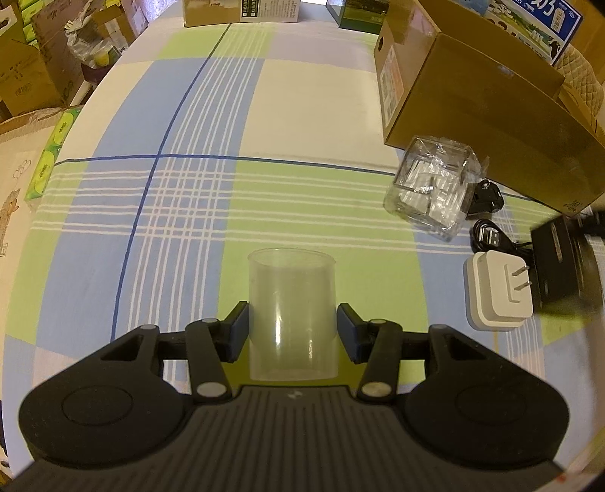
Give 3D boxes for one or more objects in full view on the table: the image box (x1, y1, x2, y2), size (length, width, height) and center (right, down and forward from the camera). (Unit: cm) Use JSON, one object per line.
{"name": "white power adapter", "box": [466, 251, 533, 331], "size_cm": [6.2, 6.0, 3.6], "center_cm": [16.0, 3.9, 18.7]}

